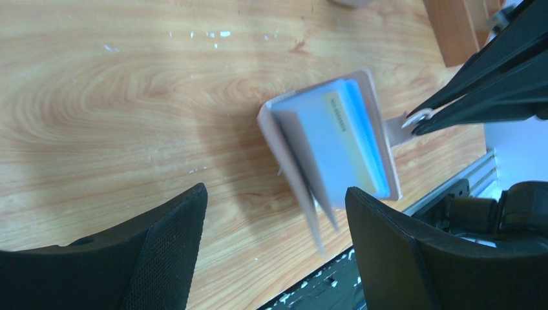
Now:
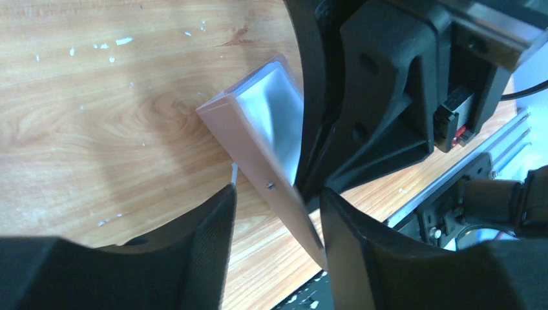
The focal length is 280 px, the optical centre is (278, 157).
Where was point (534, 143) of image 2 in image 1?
[500, 179]
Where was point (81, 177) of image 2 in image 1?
[184, 130]
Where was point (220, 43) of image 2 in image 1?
[286, 49]
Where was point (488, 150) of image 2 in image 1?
[466, 177]
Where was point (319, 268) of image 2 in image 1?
[340, 251]
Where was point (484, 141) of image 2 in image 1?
[463, 169]
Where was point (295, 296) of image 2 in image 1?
[320, 271]
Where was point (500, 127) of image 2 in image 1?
[474, 160]
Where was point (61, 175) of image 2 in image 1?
[171, 125]
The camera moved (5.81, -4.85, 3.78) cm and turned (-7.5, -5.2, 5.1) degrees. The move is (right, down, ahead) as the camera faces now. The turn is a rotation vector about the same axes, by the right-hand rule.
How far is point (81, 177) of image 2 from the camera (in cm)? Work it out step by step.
In image 1: (184, 130)
Lens distortion: small
Corrected for the turn = (184, 130) rotated by (7.5, 5.2, -5.1) degrees = (206, 101)
Disparity in x = 206 - 81 = 125 px
Pixels from centre = 206 - 278 = -72 px
Depth = (focal length * move right - pixels from centre * move ahead) / disparity = (280 * 5.81 - (-72) * 3.78) / 125 = (1626.8 - (-272.16)) / 125 = 1898.96 / 125 = 15.2 cm
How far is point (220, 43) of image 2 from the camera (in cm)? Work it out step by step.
In image 1: (286, 49)
Lens distortion: small
Corrected for the turn = (286, 49) rotated by (7.5, 5.2, -5.1) degrees = (301, 2)
Disparity in x = 301 - 220 = 81 px
Pixels from centre = 301 - 278 = 23 px
Depth = (focal length * move right - pixels from centre * move ahead) / disparity = (280 * 5.81 - 23 * 3.78) / 81 = (1626.8 - 86.94) / 81 = 1539.86 / 81 = 19.0 cm
